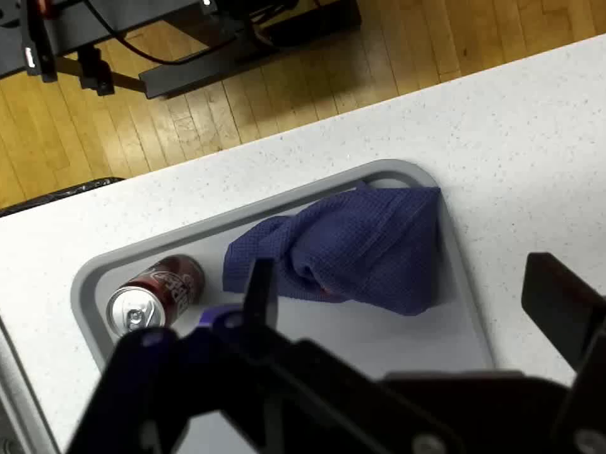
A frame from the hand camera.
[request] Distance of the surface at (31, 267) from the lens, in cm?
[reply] about 51.7 centimetres
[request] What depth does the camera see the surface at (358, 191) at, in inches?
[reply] about 17.3 inches
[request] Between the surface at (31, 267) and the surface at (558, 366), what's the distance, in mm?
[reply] about 579 millimetres
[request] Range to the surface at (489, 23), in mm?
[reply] about 1196 millimetres
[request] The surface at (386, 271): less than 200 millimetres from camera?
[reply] no
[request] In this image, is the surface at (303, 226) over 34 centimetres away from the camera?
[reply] yes
